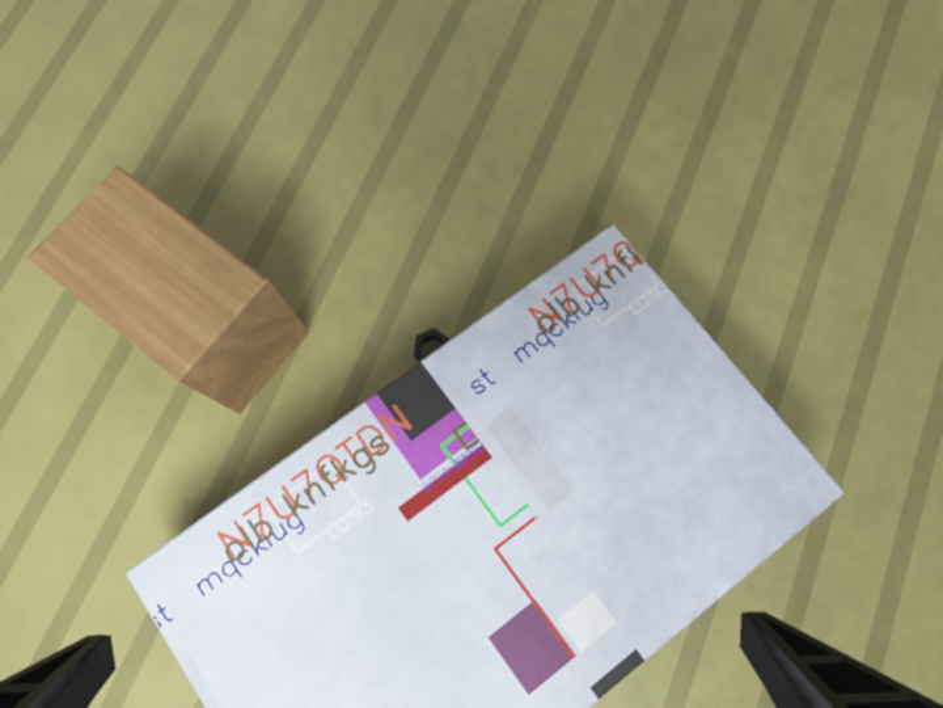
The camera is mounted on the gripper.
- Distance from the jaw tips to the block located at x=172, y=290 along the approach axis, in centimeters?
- 16.7 centimetres
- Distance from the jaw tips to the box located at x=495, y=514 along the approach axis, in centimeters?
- 15.1 centimetres
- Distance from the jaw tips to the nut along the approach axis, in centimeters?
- 22.7 centimetres
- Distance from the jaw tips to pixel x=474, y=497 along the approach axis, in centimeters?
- 15.4 centimetres
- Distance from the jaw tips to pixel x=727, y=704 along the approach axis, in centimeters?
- 16.1 centimetres
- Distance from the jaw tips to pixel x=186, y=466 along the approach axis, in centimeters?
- 20.8 centimetres
